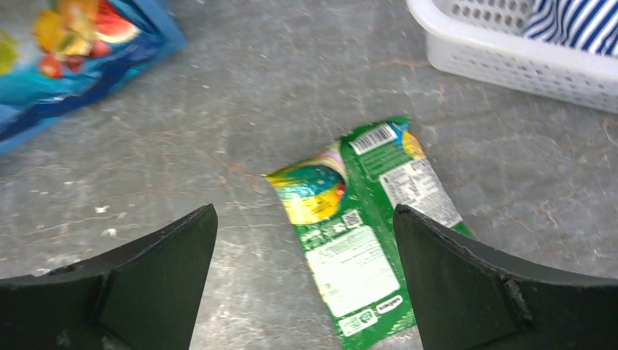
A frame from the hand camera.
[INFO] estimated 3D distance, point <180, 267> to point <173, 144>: 223mm.
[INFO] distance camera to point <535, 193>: 264mm.
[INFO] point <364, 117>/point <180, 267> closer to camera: Point <180, 267>.
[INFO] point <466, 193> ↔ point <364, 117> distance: 110mm.
